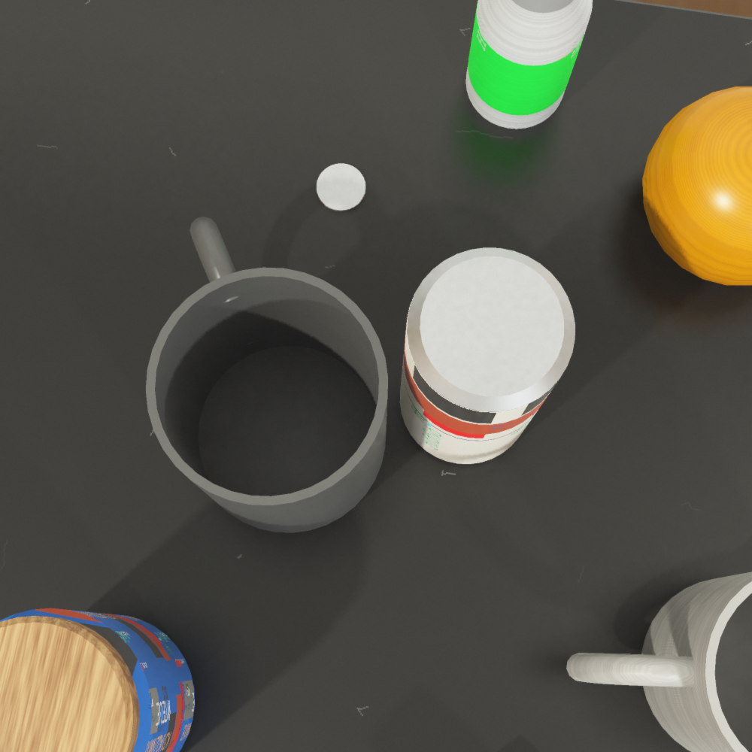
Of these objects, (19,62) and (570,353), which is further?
(19,62)

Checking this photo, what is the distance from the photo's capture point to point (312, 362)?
547mm

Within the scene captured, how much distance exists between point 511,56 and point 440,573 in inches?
8.00

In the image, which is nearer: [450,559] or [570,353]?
[570,353]

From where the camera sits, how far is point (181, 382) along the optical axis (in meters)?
0.486

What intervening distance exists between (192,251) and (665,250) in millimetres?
194

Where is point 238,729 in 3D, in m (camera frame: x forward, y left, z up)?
(0.523, 0.054, -0.138)

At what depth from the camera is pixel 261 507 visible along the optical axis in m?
0.438

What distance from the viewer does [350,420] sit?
1.779 feet

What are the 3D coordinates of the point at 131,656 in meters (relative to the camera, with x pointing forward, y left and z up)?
(0.423, 0.077, -0.088)

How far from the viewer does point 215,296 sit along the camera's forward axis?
1.475 ft

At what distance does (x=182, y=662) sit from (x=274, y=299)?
0.147 metres

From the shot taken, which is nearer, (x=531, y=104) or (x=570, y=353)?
(x=570, y=353)

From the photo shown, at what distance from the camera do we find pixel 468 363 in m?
0.414

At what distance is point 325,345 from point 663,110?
0.180 m

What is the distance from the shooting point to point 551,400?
1.798 ft

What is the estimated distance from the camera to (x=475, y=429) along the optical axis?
1.475ft
